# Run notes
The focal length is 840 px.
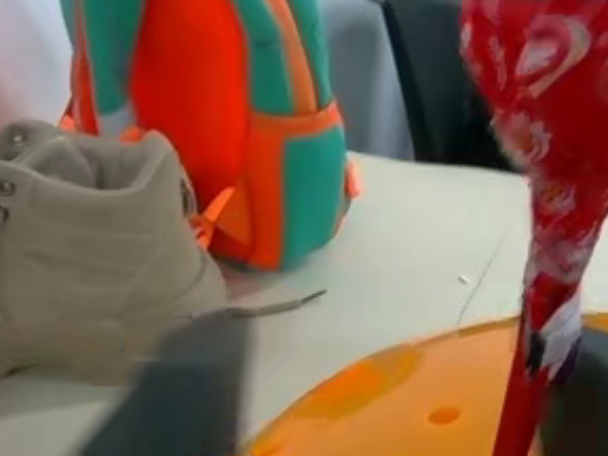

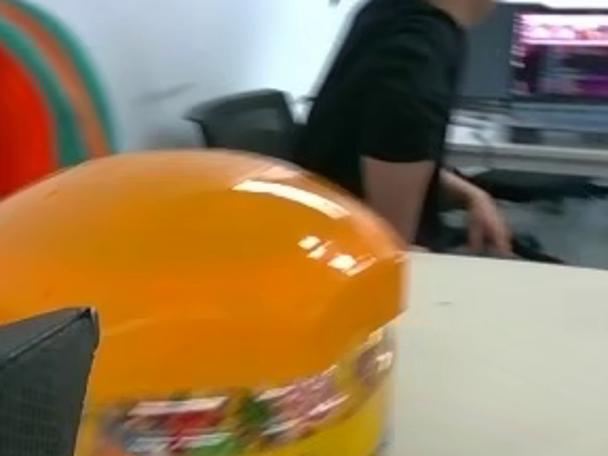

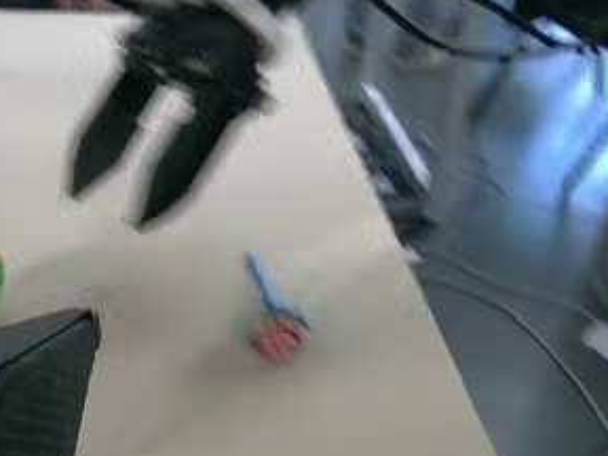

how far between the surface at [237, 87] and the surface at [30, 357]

30.2 cm

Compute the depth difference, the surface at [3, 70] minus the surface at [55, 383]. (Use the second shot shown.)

63.8 cm

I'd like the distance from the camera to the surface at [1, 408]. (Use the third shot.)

7.2 cm

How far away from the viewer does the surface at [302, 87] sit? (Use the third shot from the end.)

56.0 cm

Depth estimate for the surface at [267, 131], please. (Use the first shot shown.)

56.3 cm

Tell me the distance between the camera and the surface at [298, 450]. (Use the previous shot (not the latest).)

22.1 cm

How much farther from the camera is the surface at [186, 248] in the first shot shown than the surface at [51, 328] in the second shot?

41.8 cm

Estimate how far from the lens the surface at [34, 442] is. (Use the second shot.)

8.0 cm

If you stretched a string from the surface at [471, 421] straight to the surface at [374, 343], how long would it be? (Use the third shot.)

6.2 cm

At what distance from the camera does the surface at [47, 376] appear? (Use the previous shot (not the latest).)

8.4 cm

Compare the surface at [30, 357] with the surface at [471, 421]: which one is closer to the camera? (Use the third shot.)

The surface at [30, 357]

